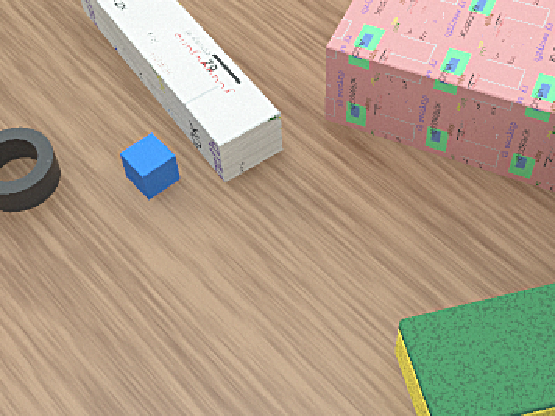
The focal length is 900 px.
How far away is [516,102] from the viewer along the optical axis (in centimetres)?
48.4

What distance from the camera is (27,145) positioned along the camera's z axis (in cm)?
54.7

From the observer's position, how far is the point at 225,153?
0.52m

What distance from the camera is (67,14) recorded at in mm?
630

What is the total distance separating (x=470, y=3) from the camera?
0.53 metres

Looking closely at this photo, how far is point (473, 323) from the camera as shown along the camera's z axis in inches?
17.48

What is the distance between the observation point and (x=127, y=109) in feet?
1.90

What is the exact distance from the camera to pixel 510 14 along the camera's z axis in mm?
520
